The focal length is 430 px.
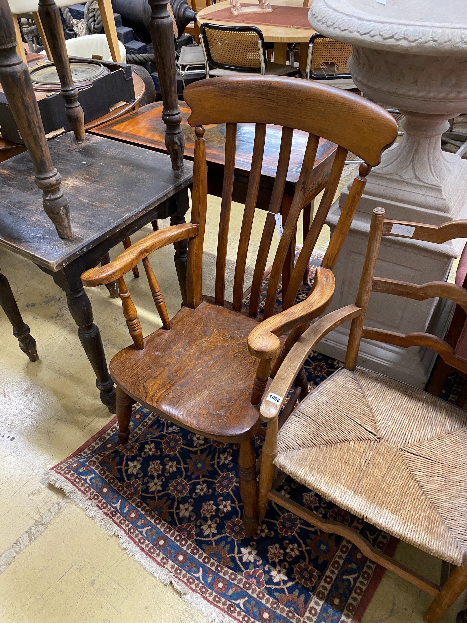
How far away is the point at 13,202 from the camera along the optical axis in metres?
1.34

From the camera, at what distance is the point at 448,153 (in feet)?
4.86

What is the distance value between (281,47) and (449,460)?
12.2ft

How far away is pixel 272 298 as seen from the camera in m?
1.28

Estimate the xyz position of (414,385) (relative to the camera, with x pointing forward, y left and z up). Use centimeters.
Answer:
(165, -70, -29)

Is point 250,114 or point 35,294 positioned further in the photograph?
point 35,294

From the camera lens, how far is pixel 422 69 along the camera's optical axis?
1062 millimetres

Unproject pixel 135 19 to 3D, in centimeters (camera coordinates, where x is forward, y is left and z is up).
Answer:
(422, 97, 289)

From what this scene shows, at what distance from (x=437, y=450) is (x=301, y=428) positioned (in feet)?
1.07

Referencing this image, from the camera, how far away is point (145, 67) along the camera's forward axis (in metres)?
4.15

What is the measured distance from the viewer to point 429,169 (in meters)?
1.33

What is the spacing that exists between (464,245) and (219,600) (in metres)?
1.44

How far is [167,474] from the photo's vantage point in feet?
4.78

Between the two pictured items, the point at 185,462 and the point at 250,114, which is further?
the point at 185,462

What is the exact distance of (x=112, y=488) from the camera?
1433 millimetres

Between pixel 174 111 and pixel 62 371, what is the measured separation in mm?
1148

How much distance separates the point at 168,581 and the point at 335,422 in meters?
0.67

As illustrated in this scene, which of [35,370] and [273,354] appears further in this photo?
[35,370]

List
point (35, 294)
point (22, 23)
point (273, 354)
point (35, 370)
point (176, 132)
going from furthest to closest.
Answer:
1. point (22, 23)
2. point (35, 294)
3. point (35, 370)
4. point (176, 132)
5. point (273, 354)

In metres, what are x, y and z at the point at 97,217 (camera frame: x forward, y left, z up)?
(1.28, 0.41, 0.28)

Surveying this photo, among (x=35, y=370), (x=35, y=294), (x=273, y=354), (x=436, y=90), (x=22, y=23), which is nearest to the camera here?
(x=273, y=354)

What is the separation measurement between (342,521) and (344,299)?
80 centimetres

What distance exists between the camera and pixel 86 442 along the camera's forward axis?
1.56 meters
